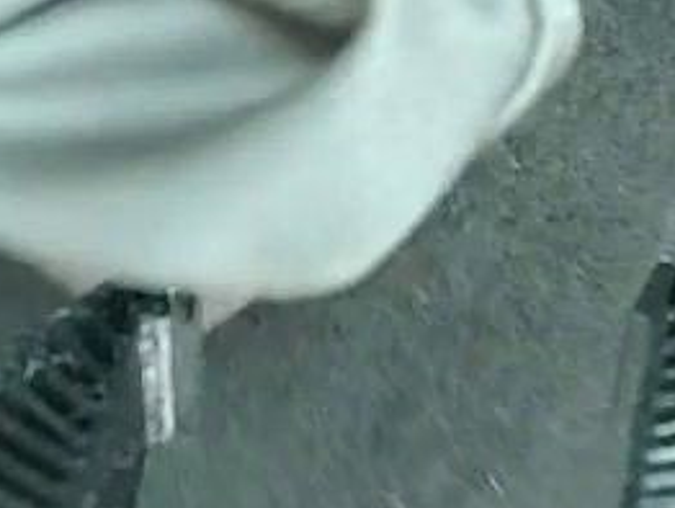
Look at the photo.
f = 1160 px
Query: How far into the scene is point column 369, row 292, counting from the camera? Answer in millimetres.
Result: 160
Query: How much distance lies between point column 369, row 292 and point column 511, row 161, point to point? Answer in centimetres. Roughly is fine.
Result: 3
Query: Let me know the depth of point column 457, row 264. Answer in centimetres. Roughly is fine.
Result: 16
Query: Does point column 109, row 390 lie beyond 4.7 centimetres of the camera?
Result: yes
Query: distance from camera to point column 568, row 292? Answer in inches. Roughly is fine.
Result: 6
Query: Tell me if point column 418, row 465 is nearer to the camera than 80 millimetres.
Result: no
